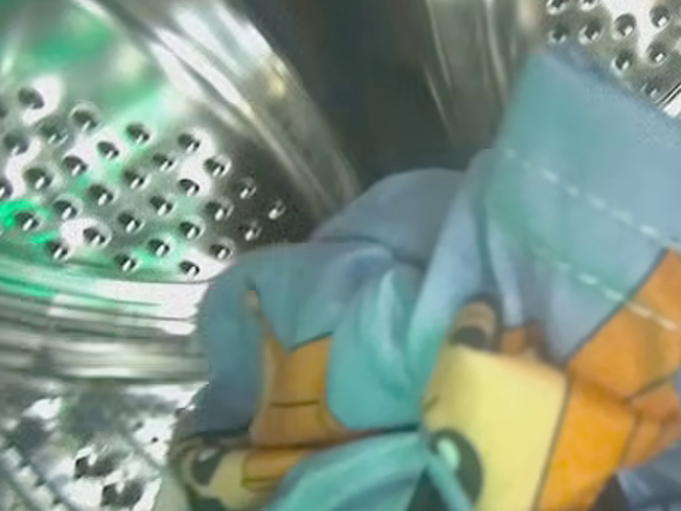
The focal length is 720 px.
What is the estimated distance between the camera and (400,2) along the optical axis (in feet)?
0.91

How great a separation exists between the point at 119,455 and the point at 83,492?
19 millimetres

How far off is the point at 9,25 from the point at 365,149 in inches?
5.17

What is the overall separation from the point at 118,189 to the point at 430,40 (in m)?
0.14

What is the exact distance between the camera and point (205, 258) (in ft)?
1.11

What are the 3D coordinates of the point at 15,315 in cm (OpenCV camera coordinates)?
(-13.0, 2.6, 33.9)

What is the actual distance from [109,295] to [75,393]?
0.04m

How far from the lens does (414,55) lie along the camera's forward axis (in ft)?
0.95

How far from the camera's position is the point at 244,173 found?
0.33 metres

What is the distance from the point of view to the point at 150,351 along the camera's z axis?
1.144 ft

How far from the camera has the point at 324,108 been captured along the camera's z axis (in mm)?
310

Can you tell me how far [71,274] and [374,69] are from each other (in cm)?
15.6

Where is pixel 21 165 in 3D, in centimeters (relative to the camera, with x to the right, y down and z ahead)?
(-12.0, -3.4, 32.1)

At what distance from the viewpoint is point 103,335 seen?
346 millimetres

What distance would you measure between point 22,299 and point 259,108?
127 mm

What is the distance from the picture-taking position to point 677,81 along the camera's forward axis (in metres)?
0.29

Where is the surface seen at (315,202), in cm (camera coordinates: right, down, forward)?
(-1.0, -2.3, 33.0)

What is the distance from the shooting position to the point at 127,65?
12.00 inches
